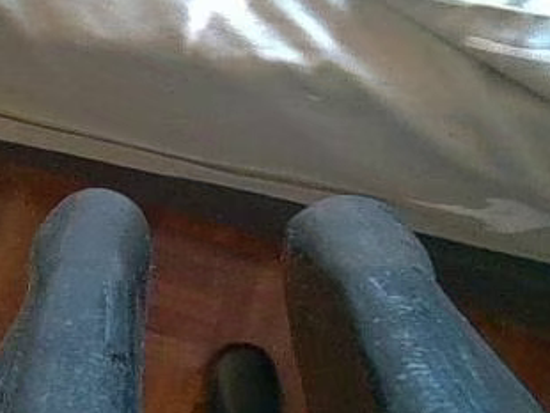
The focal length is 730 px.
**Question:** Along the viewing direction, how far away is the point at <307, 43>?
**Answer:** From the viewpoint of this photo, the point at <307, 43> is 0.298 metres away.

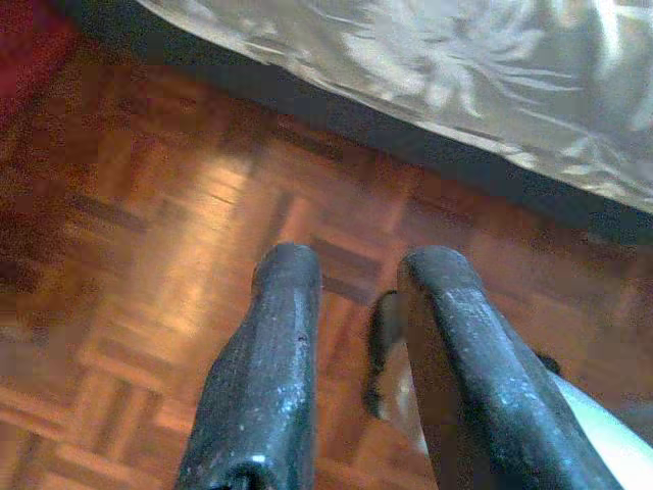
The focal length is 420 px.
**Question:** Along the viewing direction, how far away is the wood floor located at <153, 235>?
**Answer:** From the viewpoint of this photo, the wood floor located at <153, 235> is 0.656 metres away.

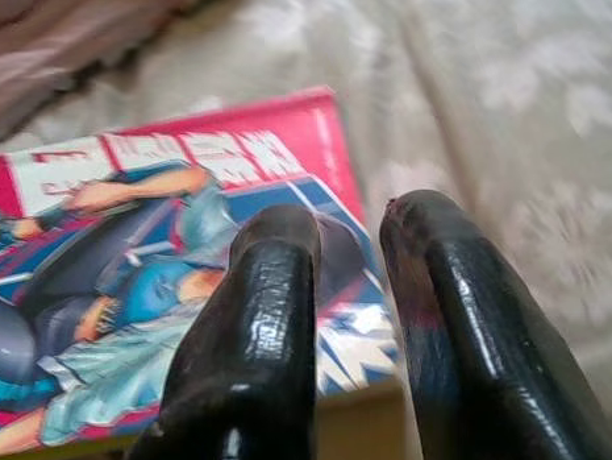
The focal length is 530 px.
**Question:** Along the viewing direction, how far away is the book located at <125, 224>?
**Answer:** From the viewpoint of this photo, the book located at <125, 224> is 0.222 metres away.

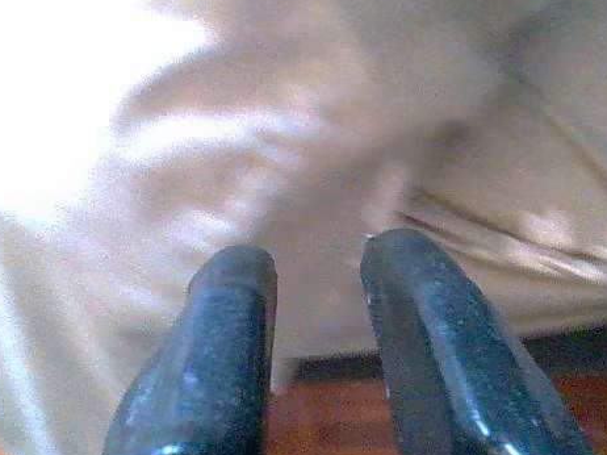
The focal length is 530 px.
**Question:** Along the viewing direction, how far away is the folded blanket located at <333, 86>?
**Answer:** From the viewpoint of this photo, the folded blanket located at <333, 86> is 0.148 metres away.

